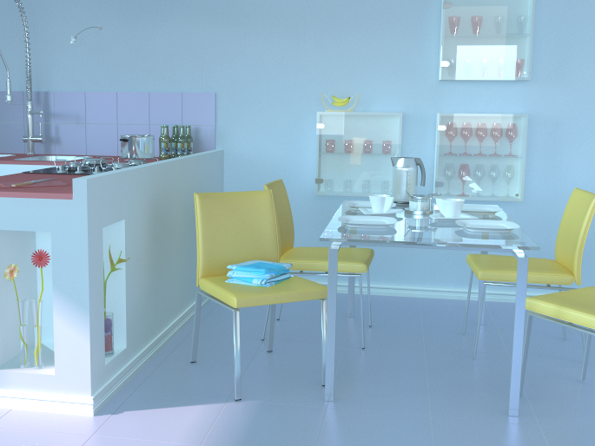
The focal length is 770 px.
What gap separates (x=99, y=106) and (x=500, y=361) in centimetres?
264

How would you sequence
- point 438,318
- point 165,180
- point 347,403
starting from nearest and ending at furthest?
point 347,403 → point 165,180 → point 438,318

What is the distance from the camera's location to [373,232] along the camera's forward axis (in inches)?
112

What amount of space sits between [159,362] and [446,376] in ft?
3.78

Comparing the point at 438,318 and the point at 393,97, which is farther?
the point at 393,97

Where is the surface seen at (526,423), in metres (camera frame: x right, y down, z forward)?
(0.77, 0.67, 2.63)

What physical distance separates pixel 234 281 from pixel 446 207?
0.92 m

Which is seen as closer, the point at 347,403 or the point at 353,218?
the point at 347,403

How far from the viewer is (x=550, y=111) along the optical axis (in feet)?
13.6

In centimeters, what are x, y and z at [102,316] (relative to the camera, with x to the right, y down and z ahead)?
(-68, 32, 264)

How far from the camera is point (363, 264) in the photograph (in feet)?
10.9

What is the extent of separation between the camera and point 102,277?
263 centimetres

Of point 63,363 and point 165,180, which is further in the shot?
point 165,180

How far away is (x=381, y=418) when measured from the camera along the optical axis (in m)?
2.62

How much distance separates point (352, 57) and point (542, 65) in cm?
99

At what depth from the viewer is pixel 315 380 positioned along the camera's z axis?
9.74ft

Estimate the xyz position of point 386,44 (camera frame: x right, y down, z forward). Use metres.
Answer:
(0.48, -0.96, 4.19)

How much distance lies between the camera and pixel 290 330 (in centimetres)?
364

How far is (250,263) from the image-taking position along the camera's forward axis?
2.97 metres

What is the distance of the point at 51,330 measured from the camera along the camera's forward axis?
2922mm

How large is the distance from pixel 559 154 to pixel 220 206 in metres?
2.03

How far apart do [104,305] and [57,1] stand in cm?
238

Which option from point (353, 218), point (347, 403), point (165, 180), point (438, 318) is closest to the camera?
point (347, 403)
